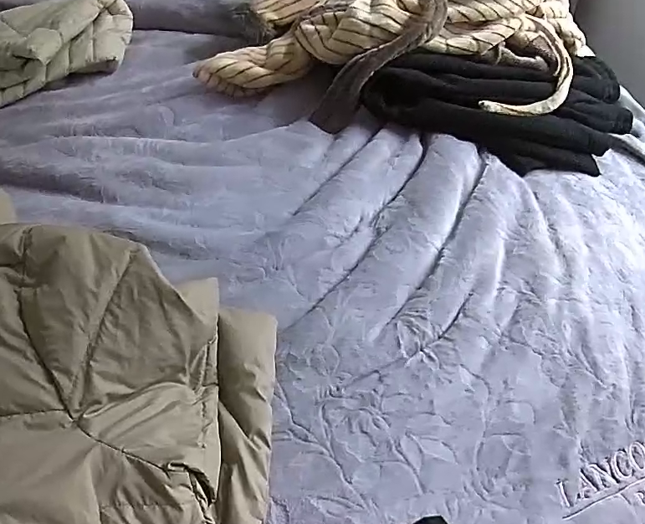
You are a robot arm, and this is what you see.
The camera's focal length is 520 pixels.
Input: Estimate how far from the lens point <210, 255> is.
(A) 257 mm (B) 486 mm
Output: (B)
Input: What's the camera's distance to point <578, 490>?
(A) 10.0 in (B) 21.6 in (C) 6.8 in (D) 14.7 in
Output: (D)
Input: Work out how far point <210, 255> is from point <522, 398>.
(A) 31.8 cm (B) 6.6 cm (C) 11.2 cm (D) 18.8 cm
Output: (A)
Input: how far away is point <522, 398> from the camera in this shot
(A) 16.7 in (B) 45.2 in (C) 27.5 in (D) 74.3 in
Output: (A)
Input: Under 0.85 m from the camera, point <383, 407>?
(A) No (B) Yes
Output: (B)
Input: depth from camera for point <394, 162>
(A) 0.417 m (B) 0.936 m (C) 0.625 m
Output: (C)
